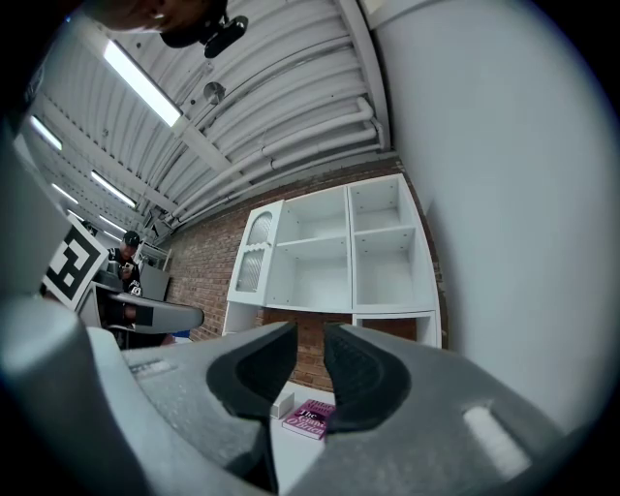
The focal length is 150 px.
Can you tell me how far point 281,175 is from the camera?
146.5 centimetres

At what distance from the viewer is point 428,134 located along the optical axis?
0.52m

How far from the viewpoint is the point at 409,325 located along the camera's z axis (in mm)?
615

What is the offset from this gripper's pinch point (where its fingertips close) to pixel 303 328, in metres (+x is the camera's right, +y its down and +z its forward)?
(-0.033, 0.462, 0.730)

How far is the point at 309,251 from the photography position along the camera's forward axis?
817 mm

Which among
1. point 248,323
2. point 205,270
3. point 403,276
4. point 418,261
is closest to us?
point 418,261

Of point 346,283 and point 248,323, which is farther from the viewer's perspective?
point 248,323

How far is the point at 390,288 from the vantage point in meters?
0.67

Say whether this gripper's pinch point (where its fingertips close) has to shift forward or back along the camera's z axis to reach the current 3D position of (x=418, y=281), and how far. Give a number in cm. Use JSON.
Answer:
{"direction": "forward", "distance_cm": 43.3}

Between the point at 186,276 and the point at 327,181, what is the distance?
227.7 centimetres

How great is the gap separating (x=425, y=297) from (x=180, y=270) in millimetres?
2926

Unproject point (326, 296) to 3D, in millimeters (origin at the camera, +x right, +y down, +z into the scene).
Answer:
(95, 285, 792)

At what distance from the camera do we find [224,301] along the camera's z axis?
120.2cm

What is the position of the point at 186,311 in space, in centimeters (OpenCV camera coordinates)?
(-18.6, 9.8, 17.0)

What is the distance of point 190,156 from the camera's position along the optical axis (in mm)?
1576

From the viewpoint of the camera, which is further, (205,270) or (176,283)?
(176,283)

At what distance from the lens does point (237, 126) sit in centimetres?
129.2

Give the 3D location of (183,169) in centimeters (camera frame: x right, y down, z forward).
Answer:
(-205.1, -125.5, 175.5)

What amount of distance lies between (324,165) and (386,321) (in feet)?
4.94

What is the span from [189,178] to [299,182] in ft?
6.67

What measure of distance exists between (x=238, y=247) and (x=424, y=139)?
5.743ft

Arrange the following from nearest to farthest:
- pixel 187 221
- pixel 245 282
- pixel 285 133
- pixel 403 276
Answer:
pixel 403 276, pixel 245 282, pixel 285 133, pixel 187 221

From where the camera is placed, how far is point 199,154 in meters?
1.41

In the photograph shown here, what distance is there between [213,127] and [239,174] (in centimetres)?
70.7

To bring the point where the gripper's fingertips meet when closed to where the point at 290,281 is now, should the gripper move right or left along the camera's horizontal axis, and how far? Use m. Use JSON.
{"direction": "left", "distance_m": 0.115}

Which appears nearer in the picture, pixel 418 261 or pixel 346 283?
pixel 418 261

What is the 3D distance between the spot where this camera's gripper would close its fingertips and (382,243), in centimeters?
66.1
